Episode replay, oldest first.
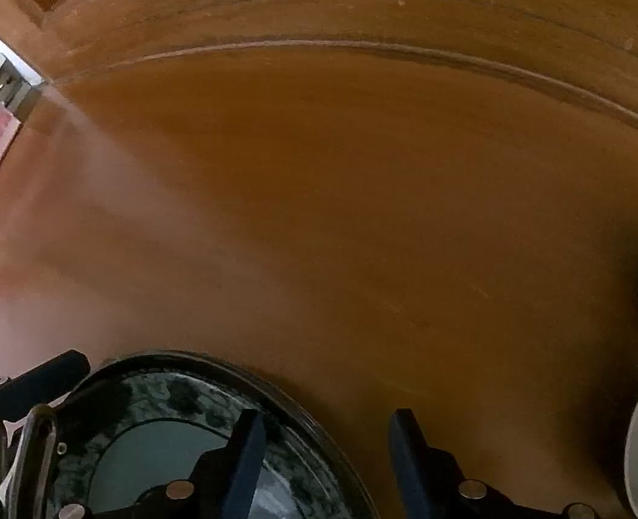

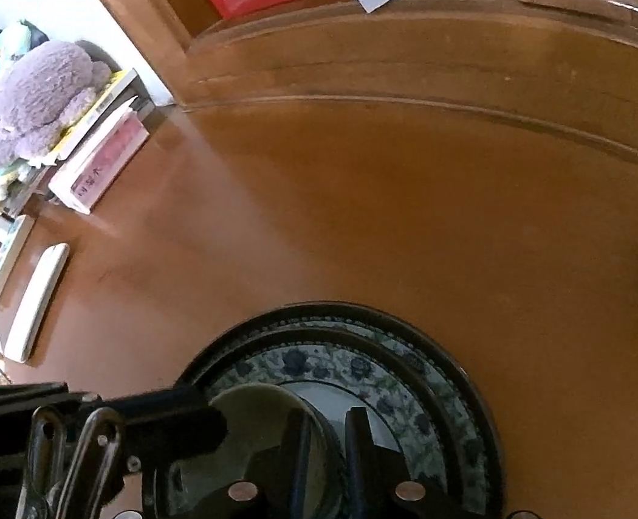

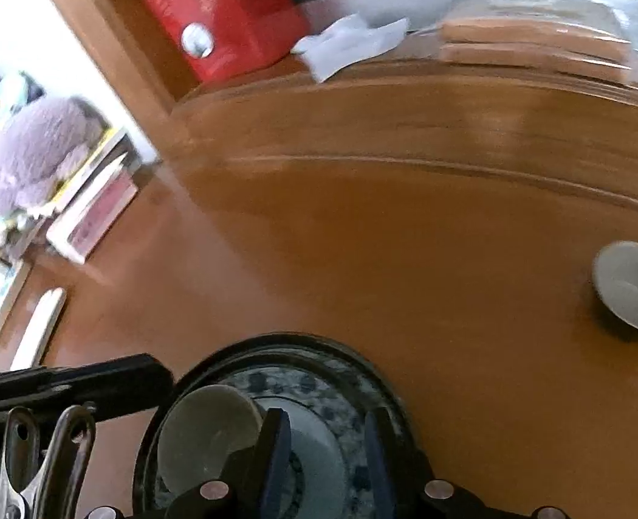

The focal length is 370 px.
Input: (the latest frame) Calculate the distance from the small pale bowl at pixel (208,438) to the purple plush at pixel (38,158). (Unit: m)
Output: 0.529
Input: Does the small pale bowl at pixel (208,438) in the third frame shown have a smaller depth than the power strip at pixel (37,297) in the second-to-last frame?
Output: Yes
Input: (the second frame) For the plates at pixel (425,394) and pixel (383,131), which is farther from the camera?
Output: pixel (383,131)
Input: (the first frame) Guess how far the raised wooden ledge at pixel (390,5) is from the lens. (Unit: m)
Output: 0.158
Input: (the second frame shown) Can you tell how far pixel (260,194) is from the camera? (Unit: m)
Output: 0.286
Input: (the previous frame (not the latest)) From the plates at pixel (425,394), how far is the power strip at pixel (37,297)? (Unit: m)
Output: 0.426
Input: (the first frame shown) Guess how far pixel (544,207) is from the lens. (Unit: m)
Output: 0.135
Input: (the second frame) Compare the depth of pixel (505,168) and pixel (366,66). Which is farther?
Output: pixel (366,66)
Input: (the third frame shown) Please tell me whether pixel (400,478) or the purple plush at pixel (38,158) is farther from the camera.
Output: purple plush at pixel (38,158)
